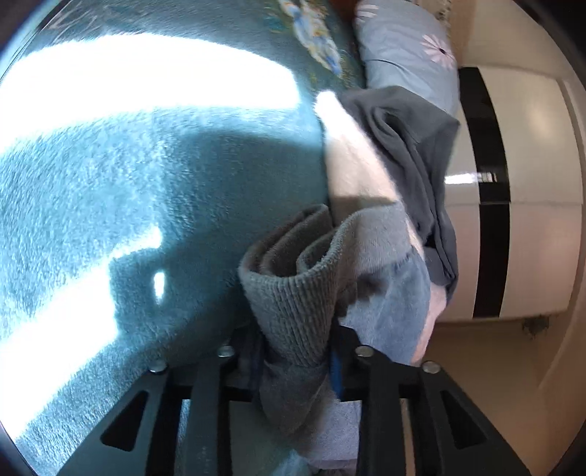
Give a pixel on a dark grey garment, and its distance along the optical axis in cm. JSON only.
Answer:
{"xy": [414, 147], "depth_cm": 19.4}

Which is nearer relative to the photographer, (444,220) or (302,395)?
(302,395)

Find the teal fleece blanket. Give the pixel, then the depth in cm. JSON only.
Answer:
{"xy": [128, 205], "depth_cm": 6.0}

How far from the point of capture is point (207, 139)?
8.5 cm

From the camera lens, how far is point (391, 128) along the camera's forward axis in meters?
0.186

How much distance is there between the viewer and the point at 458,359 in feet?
5.904

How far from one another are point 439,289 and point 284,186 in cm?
32.5

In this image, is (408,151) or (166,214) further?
(408,151)

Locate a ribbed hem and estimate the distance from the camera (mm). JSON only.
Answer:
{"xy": [293, 300], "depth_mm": 76}

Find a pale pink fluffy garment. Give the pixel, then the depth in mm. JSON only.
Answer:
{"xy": [352, 165], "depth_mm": 161}

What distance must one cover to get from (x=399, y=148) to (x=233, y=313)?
0.677 feet

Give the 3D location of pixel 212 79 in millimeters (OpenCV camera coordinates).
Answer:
(-40, -85, 82)

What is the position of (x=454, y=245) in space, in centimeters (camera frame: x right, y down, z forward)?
(25.3, -0.8, 28.3)

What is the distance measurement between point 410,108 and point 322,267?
21.2 cm

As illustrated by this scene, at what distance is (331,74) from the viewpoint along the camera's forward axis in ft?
0.773

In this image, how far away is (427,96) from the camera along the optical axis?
40.5 centimetres

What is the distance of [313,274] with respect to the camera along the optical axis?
76 mm

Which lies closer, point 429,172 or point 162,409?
point 162,409

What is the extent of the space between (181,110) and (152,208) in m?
0.044

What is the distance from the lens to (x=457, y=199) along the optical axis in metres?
1.285

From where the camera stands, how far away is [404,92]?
0.170 meters
